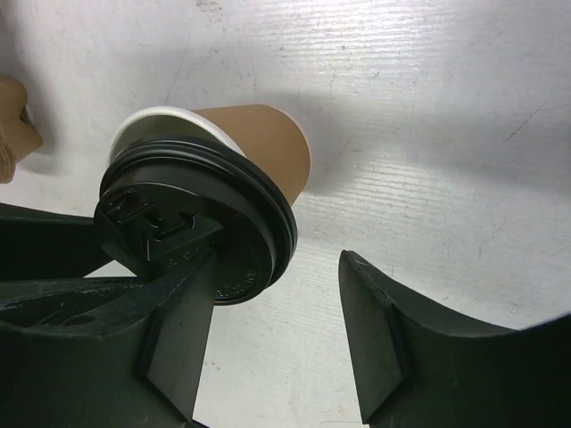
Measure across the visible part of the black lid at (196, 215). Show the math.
Actual size: about 8.4 cm
Edge pixels: (101, 181), (294, 250)
Size in pixels = sqrt((294 - 101)^2 + (250 - 181)^2) = 205 px
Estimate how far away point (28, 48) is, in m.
0.288
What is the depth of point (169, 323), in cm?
8.3
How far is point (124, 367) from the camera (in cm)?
6.0
